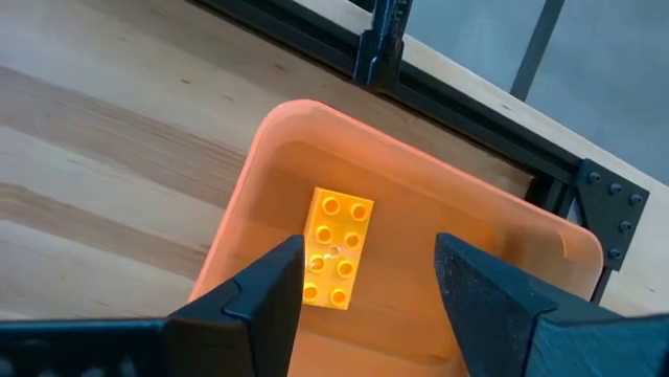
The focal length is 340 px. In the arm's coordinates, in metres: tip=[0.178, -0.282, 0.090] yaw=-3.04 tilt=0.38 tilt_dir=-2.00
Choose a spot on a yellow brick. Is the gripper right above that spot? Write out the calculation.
Yellow brick: at (337, 250)
Where the gripper would land: (332, 217)
Gap right in the image: about 0.002 m
Gap up in the image: about -0.018 m
Image right, in the arm's axes = (cos(yaw), sin(yaw)) = (cos(-3.04), sin(-3.04)) = (-0.995, -0.101)
Image up, in the arm's axes = (-sin(yaw), cos(yaw)) = (0.101, -0.995)
Move = gap right * image right + gap up * image up = 0.002 * (-0.995, -0.101) + (-0.018) * (0.101, -0.995) = (-0.004, 0.018) m
New position = tip + move = (0.178, -0.282) + (-0.004, 0.018) = (0.174, -0.264) m
Length of the move = sqrt((-0.004)^2 + 0.018^2) = 0.018 m
Lined up (within 0.02 m)? 0.018 < 0.02, so yes
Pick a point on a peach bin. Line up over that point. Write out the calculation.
Peach bin: at (267, 189)
Where the gripper would land: (332, 217)
Gap right in the image: about -0.036 m
Gap up in the image: about 0.015 m
Image right, in the arm's axes = (cos(yaw), sin(yaw)) = (cos(-3.04), sin(-3.04)) = (-0.995, -0.101)
Image up, in the arm's axes = (-sin(yaw), cos(yaw)) = (0.101, -0.995)
Move = gap right * image right + gap up * image up = -0.036 * (-0.995, -0.101) + 0.015 * (0.101, -0.995) = (0.037, -0.011) m
New position = tip + move = (0.178, -0.282) + (0.037, -0.011) = (0.215, -0.293) m
Length of the move = sqrt(0.037^2 + (-0.011)^2) = 0.039 m
Lined up already (within 0.02 m)? 0.039 >= 0.02, so no
